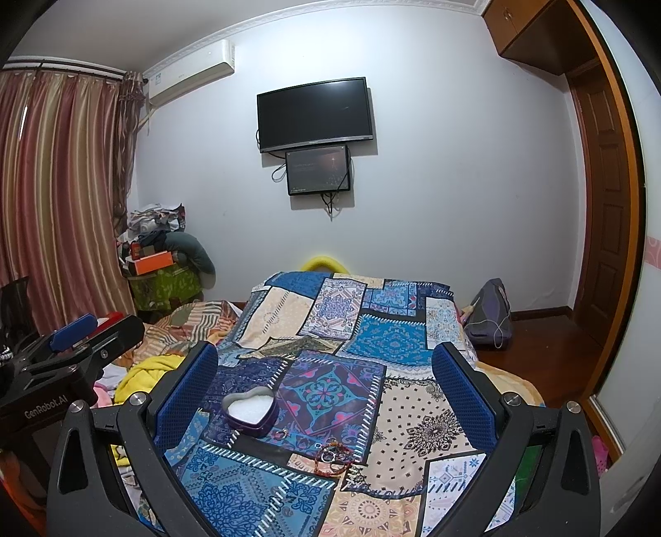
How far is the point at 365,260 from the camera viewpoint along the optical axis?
1.661m

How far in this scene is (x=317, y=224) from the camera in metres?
1.650

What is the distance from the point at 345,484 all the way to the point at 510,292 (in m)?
1.848

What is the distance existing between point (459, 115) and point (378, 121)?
0.556 meters

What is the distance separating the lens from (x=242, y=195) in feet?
5.525

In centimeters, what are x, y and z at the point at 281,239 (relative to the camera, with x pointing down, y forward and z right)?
(-23.3, 172.8, -28.3)

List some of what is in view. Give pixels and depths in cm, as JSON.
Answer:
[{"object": "grey bag", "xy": [489, 316], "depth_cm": 130.1}]

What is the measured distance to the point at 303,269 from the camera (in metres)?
1.754

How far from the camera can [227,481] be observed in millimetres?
254

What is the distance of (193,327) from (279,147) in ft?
3.865

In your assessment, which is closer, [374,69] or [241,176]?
[374,69]

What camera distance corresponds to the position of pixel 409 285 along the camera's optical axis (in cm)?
94.0

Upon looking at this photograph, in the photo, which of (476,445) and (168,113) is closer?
(476,445)

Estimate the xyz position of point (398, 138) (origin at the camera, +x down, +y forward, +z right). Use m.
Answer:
(-0.840, 1.378, 0.476)

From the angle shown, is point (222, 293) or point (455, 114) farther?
point (222, 293)

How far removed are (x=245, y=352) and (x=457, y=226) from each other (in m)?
1.451

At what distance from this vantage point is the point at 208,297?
1.988m

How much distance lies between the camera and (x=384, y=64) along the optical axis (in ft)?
4.022
